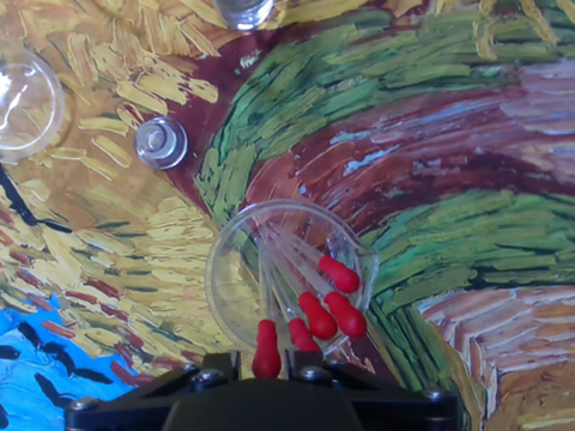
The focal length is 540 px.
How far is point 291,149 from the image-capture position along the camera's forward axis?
1.273 ft

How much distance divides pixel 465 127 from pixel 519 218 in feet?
0.243

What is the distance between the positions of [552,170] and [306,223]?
0.176m

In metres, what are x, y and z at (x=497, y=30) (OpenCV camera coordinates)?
(0.148, -0.130, 0.387)

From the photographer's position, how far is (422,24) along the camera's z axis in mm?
387

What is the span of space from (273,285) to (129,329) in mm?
115

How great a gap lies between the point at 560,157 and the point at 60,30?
1.205 ft

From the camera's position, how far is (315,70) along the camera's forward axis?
1.275ft

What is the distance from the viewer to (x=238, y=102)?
38.7cm

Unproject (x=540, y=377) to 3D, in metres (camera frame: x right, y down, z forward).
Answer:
(0.176, 0.113, 0.385)

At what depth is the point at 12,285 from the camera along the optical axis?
388 millimetres

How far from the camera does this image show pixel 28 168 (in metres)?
0.388

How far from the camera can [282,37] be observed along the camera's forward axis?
388 mm

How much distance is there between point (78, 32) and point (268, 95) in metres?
0.146

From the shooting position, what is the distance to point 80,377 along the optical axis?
0.388 m

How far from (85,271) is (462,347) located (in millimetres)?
274

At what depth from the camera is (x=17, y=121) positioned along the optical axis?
15.29 inches

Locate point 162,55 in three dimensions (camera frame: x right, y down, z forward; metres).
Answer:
(-0.090, -0.115, 0.387)
